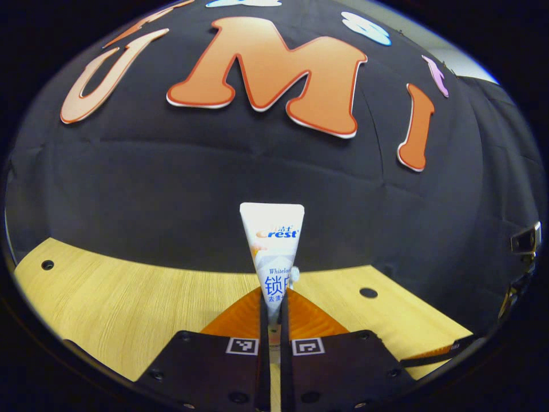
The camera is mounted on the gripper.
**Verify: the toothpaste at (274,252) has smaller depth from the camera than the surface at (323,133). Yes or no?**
yes

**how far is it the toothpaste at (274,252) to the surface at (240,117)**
28.6 cm

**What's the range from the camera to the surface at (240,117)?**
28.8 cm

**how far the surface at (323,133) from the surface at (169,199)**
34.1 cm

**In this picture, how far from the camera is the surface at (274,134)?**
31.7 cm

